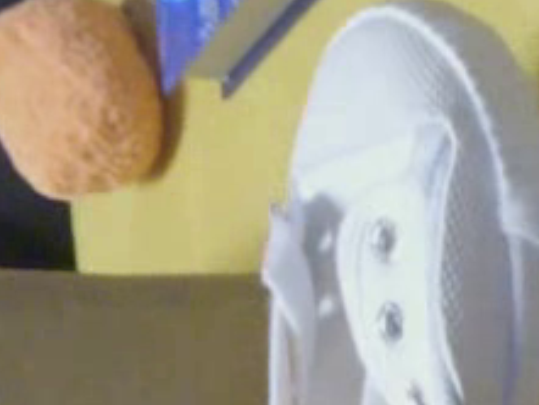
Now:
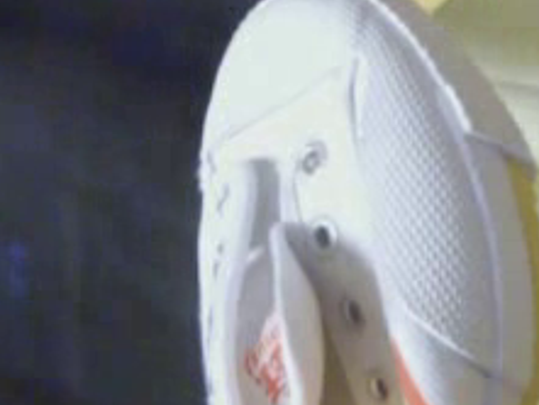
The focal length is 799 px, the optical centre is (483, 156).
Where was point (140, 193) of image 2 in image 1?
out of view
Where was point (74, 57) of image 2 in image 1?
out of view
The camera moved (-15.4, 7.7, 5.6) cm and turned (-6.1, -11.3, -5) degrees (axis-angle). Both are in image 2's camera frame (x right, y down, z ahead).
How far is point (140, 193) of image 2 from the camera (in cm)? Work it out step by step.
Match in image 1: out of view, so can't triangulate
Depth by eye ≈ 60.9 cm
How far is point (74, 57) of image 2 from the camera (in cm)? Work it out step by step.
Match in image 1: out of view, so can't triangulate
Depth by eye ≈ 60.7 cm
